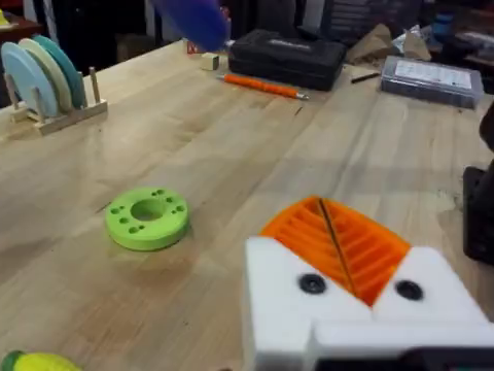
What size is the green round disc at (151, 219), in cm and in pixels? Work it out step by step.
True size ≈ 8.5 cm
Opposite edges: (106, 219), (187, 219)
Apparent size = 187 − 106 = 81 px
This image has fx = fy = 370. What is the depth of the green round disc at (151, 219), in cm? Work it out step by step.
Distance from the camera = focal length × true size ÷ apparent size = 370 × 8.5 ÷ 81 = 38.8 cm
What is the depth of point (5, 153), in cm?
51.8
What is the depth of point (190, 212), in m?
0.440
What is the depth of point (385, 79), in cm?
78.0
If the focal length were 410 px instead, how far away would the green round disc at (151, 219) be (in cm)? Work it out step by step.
Distance from the camera = focal length × true size ÷ apparent size = 410 × 8.5 ÷ 81 = 43.0 cm
